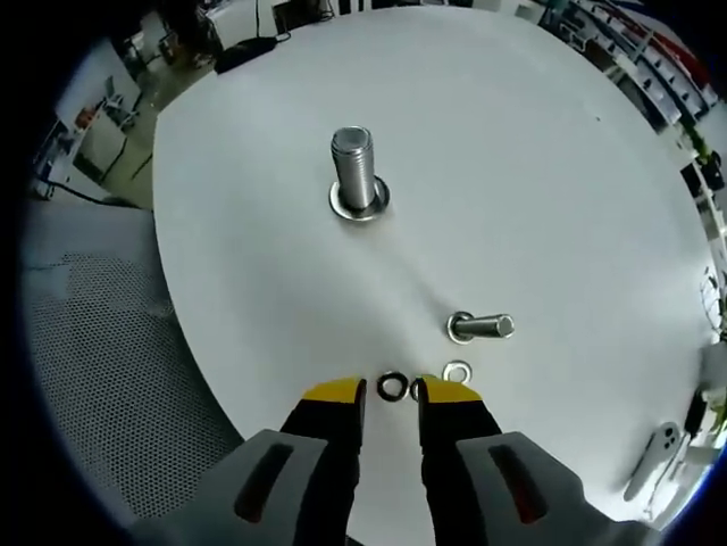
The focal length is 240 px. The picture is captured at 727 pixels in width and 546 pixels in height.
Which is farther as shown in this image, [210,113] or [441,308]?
[210,113]

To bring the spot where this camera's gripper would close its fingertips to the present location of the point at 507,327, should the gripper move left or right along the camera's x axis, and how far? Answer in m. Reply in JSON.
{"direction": "right", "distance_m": 0.036}

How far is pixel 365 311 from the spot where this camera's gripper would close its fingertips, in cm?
4.2

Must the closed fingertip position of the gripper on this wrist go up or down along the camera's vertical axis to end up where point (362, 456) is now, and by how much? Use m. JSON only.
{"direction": "down", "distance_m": 0.062}

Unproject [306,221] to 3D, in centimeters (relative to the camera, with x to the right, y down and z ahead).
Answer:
(-5.2, -3.5, 15.5)

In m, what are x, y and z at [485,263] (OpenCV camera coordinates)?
(0.069, -0.006, 0.151)

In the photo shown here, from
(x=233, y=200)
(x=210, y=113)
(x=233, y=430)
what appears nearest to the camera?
(x=233, y=430)

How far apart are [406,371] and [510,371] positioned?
7.2 centimetres

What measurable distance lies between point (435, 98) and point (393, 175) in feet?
0.376

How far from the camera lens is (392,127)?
0.579 feet

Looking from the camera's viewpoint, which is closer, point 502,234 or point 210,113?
point 502,234

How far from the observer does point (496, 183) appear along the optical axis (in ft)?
0.546

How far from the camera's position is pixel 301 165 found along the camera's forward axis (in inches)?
6.55

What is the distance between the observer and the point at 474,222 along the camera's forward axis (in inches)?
6.21

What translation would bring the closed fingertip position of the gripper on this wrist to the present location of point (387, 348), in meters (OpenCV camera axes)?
(-0.008, -0.010, 0.010)

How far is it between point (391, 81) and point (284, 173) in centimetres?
15.4

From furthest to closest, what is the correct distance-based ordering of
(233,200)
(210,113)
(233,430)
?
(210,113) > (233,200) > (233,430)

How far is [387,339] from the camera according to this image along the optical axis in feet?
0.457

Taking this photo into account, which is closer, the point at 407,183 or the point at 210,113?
the point at 407,183

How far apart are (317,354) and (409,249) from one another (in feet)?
0.285

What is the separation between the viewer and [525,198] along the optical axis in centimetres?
16.5

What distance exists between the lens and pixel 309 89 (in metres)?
0.192

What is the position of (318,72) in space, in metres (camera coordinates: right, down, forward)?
(-0.075, -0.235, 0.201)

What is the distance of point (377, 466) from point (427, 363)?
0.080 meters

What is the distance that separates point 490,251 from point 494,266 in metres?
0.011

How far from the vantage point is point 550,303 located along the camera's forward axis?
5.74 inches

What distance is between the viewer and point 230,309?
141 millimetres
